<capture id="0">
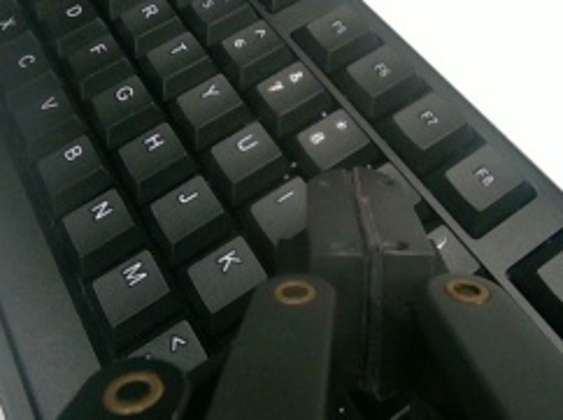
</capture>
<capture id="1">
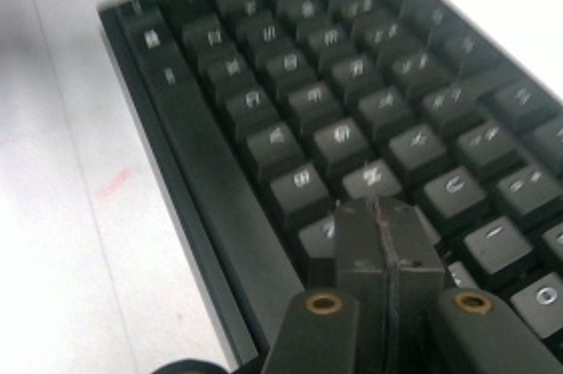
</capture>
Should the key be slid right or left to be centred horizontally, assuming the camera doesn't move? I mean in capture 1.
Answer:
Left
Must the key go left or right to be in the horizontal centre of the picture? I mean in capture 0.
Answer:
Right
